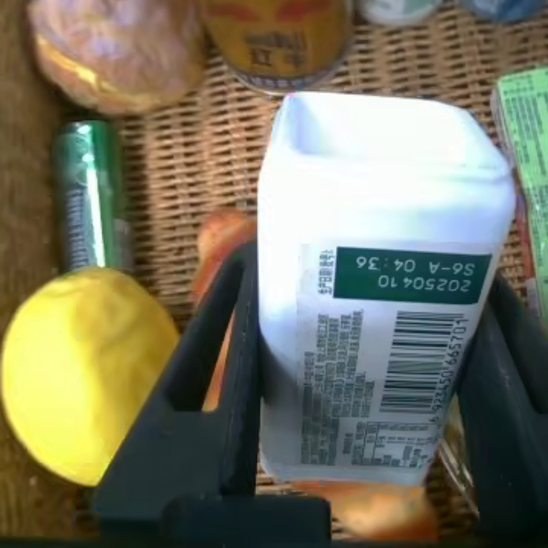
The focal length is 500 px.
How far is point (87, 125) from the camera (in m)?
0.230
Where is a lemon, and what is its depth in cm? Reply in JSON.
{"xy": [92, 337], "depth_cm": 16.8}
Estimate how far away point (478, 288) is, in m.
0.096
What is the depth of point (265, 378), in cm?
11.4
